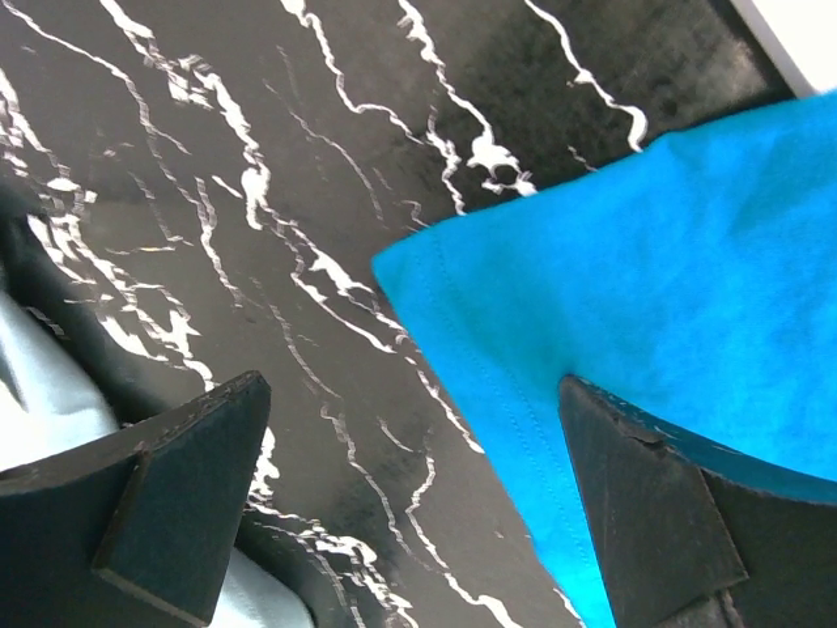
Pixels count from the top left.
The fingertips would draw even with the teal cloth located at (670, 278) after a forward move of 0.3 in.
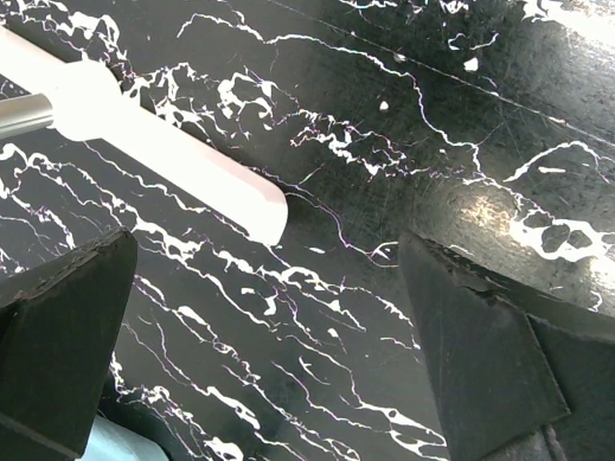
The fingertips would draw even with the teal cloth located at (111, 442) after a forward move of 0.3 in.
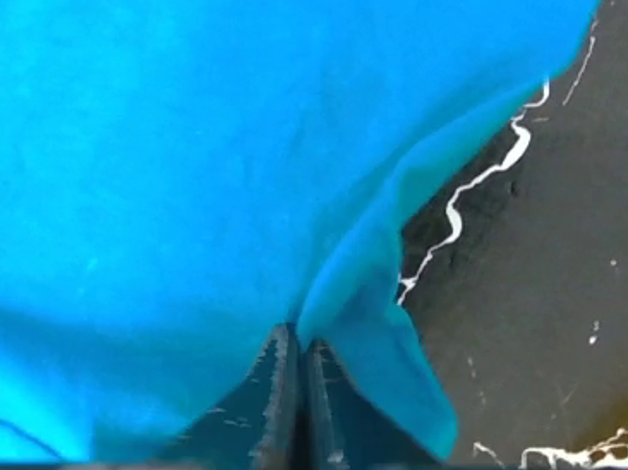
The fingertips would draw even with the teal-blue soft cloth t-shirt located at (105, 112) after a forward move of 1.3 in.
